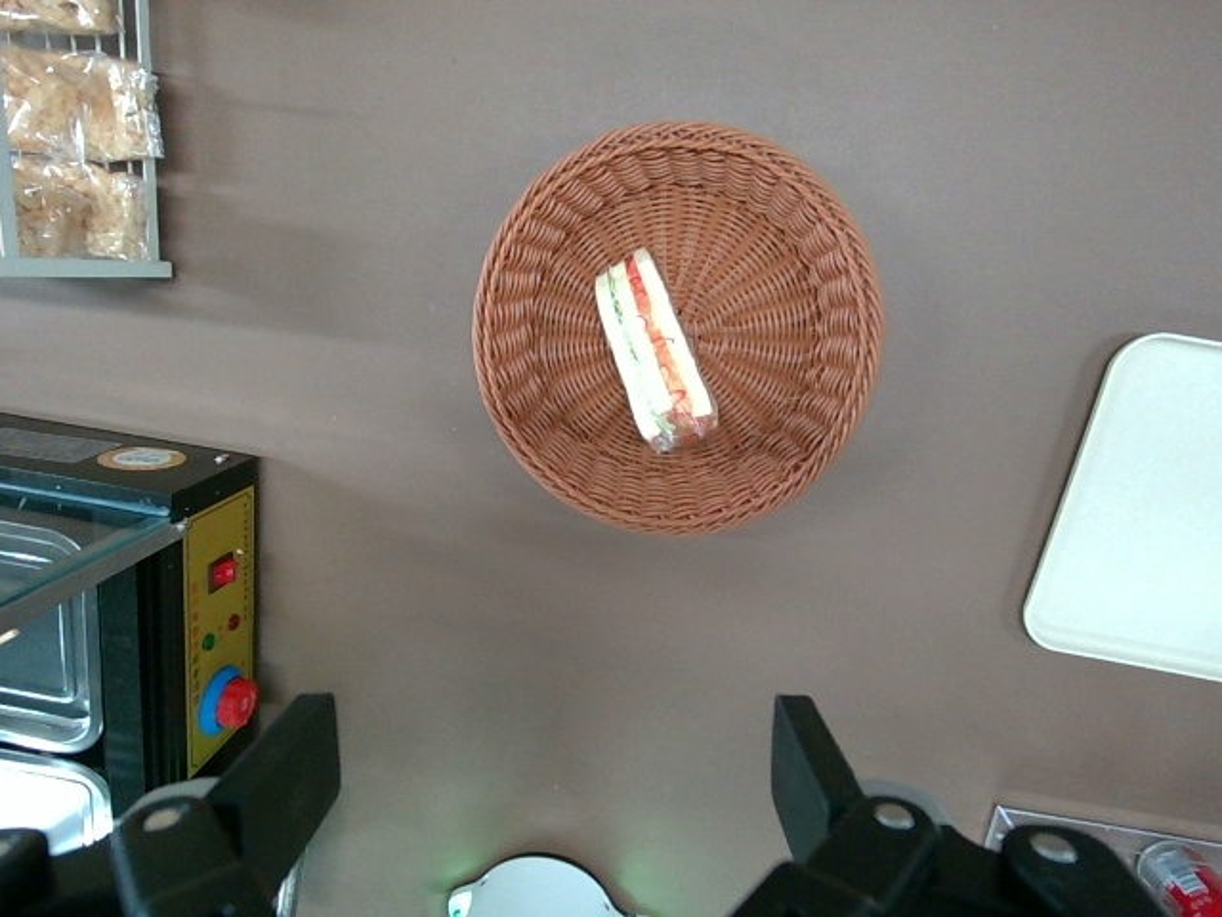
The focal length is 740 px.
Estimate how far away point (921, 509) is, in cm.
60.1
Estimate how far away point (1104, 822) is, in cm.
66.0
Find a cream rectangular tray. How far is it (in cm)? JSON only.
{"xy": [1146, 518], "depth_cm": 58.5}
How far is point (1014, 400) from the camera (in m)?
0.572
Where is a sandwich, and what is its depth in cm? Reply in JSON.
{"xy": [653, 356], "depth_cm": 49.5}
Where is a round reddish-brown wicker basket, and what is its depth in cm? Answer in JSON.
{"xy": [556, 440], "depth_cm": 58.9}
